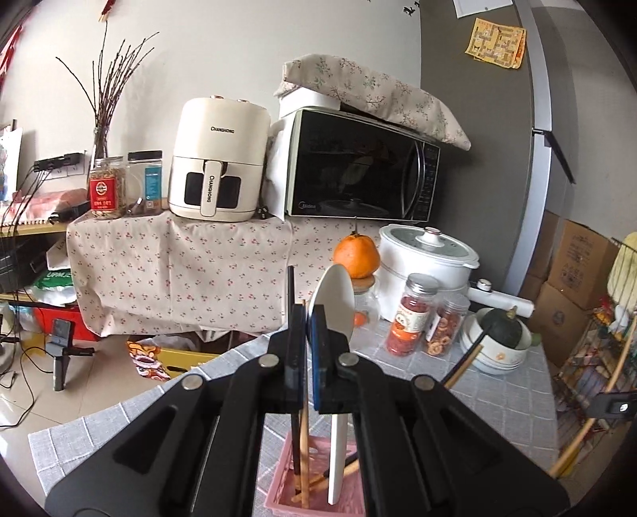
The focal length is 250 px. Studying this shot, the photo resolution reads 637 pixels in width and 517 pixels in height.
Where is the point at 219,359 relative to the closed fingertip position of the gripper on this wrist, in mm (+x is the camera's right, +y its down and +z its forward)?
(-140, 140, 216)

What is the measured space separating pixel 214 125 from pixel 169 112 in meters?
0.339

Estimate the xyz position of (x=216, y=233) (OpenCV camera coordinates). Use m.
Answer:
(-0.209, -0.040, 0.534)

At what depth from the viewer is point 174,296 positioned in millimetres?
523

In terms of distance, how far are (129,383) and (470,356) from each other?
0.745 metres

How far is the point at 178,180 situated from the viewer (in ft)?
1.623

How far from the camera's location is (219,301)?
1.866ft

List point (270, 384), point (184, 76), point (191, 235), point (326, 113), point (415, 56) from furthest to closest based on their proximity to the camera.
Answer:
point (415, 56) > point (184, 76) > point (191, 235) > point (326, 113) > point (270, 384)

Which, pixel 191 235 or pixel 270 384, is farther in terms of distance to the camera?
pixel 191 235

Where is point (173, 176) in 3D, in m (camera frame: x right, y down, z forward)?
(-0.317, -0.176, 0.500)

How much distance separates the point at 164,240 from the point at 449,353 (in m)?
0.660

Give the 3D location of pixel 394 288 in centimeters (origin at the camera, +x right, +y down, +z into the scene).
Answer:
(17.2, 7.5, 45.8)

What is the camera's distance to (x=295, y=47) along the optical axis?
2.157ft

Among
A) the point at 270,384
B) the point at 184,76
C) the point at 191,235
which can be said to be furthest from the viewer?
the point at 184,76

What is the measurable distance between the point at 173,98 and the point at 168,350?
0.752 m

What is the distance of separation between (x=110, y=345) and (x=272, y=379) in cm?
83.3

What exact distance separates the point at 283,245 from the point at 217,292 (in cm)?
20.0

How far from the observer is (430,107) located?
537 mm

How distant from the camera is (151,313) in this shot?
0.496 metres

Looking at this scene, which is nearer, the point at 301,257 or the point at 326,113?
the point at 326,113

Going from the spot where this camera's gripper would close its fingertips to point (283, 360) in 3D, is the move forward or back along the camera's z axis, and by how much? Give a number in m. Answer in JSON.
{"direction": "back", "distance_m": 0.051}

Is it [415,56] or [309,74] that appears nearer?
[309,74]

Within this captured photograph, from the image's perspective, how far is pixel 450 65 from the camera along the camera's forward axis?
0.645m

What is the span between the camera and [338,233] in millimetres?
645

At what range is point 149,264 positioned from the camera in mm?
489

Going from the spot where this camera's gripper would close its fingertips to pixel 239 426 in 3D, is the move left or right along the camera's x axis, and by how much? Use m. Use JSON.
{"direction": "left", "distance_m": 0.017}

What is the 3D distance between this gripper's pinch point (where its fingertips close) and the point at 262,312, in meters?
0.501
